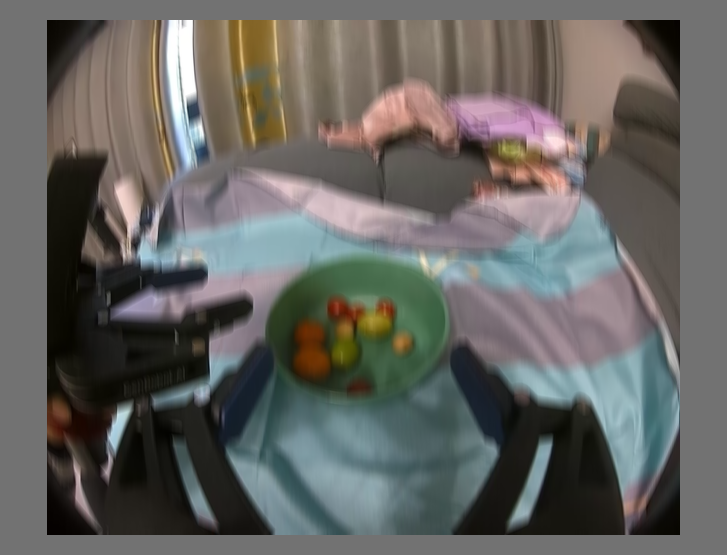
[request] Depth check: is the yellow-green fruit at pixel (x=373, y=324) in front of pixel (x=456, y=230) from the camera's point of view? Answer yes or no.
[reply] yes
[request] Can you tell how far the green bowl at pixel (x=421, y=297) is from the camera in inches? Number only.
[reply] 12.1
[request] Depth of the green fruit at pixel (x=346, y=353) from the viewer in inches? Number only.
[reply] 10.8
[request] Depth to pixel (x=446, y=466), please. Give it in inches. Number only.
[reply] 7.2
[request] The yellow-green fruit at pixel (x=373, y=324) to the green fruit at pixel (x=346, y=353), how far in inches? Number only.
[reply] 2.1
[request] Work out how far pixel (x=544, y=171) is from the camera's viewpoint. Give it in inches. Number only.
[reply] 16.9
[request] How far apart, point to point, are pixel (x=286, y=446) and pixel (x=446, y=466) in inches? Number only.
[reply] 6.7
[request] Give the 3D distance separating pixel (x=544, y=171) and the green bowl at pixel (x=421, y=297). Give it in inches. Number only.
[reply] 19.0
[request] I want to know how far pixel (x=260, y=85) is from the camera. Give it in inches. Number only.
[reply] 27.7
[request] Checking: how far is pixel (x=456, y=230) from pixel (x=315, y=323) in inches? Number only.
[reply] 13.4
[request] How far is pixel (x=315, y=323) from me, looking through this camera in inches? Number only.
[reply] 12.2
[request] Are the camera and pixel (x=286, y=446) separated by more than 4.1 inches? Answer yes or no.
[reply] yes
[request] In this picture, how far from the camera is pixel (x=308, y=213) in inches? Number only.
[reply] 21.6
